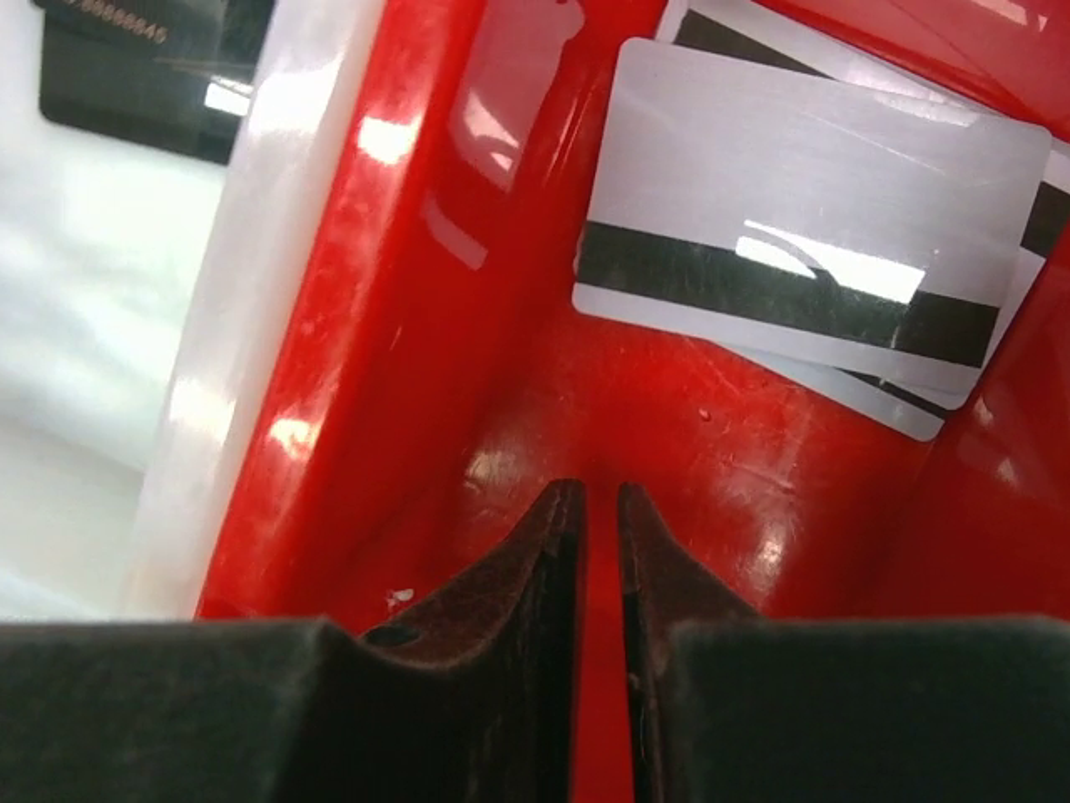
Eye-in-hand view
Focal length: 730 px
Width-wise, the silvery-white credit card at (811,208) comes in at 5.4 centimeters.
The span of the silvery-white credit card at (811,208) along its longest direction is 8.5 centimeters.
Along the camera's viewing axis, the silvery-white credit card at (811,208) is 14.5 centimeters out.
